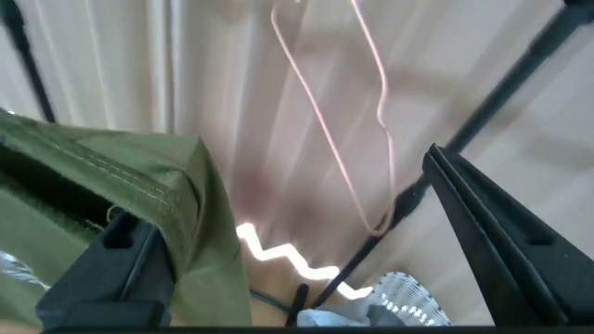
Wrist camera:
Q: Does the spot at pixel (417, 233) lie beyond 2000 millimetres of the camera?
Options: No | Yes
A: No
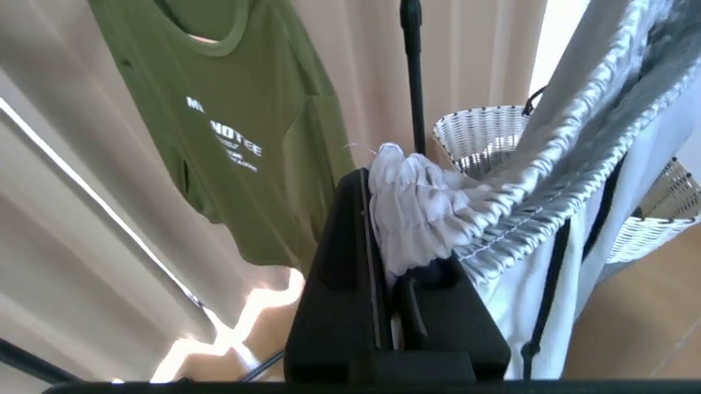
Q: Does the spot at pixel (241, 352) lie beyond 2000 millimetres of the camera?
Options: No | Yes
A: No
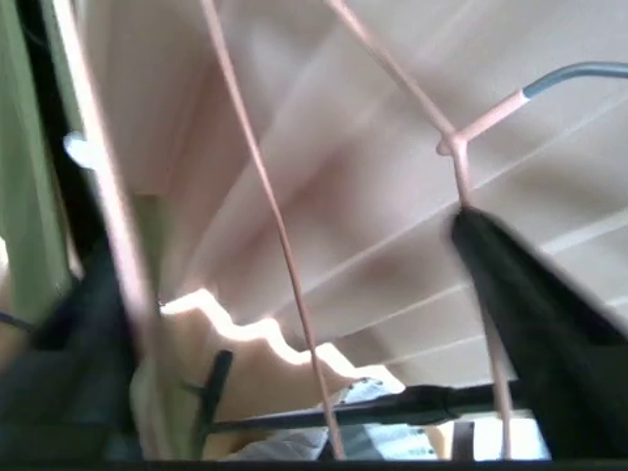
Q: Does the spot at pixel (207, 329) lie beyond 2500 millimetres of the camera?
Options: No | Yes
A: No
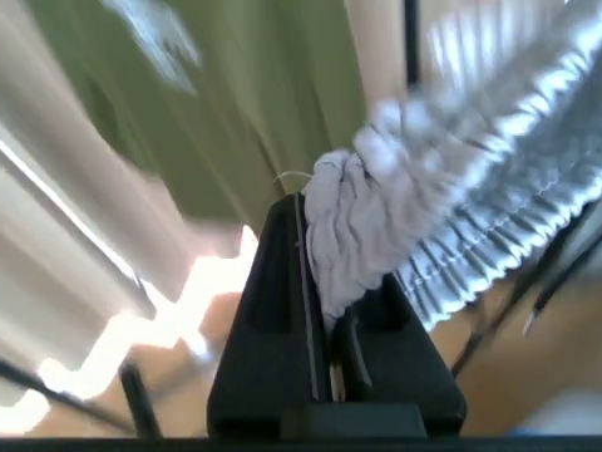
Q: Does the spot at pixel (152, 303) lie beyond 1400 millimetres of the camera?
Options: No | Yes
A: No
